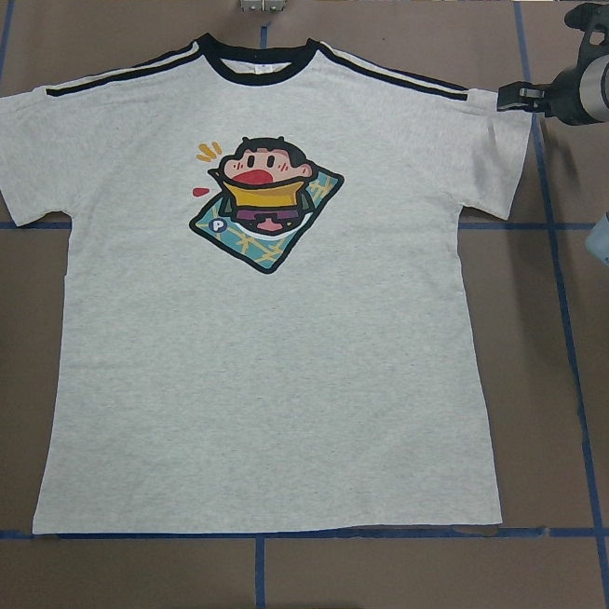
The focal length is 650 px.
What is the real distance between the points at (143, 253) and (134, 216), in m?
0.06
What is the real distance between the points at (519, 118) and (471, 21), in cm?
19.5
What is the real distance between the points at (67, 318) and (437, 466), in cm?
50.4
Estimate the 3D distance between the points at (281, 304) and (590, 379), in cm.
40.5
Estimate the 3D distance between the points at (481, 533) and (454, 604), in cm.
8.5
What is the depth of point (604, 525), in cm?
76.3
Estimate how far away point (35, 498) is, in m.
0.76
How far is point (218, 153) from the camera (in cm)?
93.3
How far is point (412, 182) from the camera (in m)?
0.92
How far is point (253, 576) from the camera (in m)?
0.74
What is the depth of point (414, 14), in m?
1.03
